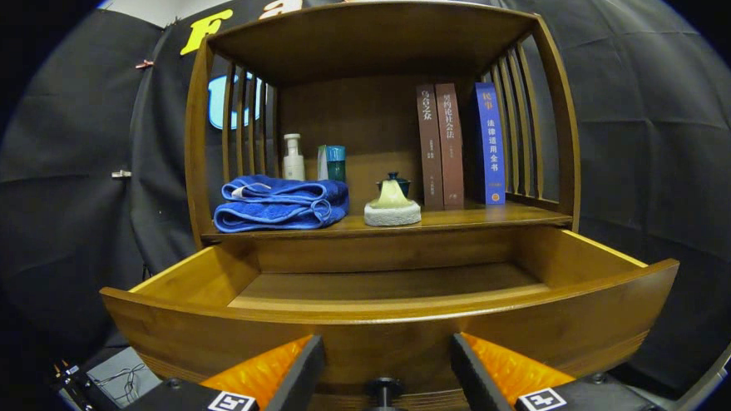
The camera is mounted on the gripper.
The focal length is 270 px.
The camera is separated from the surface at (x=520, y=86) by 40.1 cm.
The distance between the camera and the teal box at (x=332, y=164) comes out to 53.6 cm.
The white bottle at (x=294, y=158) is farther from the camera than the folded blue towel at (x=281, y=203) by 19.6 cm.
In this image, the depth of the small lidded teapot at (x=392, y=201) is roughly 33.7 cm.
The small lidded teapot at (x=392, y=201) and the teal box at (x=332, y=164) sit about 24.0 cm from each other.
